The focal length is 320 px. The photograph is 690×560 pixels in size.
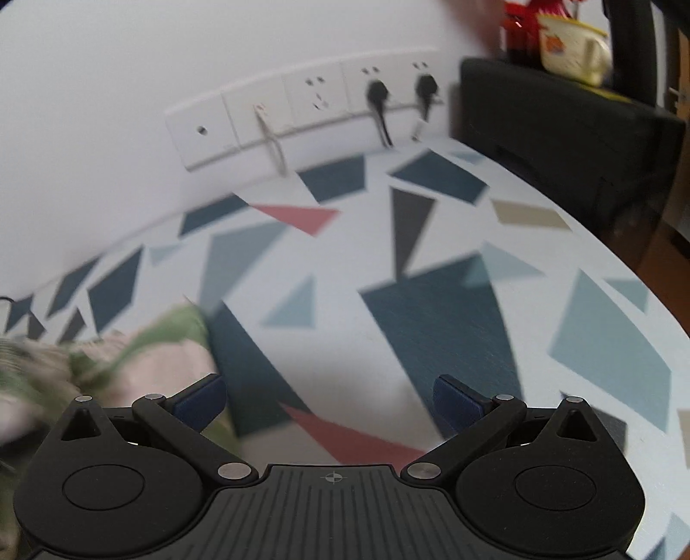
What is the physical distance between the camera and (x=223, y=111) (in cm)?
37.8

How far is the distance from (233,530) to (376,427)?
15.9 centimetres

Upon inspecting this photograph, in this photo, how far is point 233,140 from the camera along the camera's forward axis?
0.41 m

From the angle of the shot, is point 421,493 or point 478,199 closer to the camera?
point 421,493

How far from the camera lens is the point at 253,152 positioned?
1.422 ft

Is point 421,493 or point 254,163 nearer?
point 421,493

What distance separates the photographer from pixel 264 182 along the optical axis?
1.511 feet

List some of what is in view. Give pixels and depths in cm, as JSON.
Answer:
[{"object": "black box", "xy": [561, 142], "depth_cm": 27.3}, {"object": "socket strip", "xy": [302, 112], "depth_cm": 40.9}, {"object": "patterned table", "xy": [431, 301], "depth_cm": 24.5}]

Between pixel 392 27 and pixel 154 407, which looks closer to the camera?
pixel 154 407

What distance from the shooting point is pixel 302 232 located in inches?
13.53

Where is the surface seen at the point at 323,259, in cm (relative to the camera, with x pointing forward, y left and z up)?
(30.6, 0.5, 3.7)

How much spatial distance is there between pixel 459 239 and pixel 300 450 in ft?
0.76

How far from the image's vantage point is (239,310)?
0.28 meters

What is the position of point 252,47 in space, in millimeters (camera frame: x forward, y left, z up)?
(330, 103, 341)

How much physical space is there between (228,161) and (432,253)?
1.075ft

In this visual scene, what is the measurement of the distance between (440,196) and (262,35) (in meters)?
0.33

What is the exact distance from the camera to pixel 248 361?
0.788 feet

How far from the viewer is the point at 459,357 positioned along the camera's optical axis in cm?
20.7
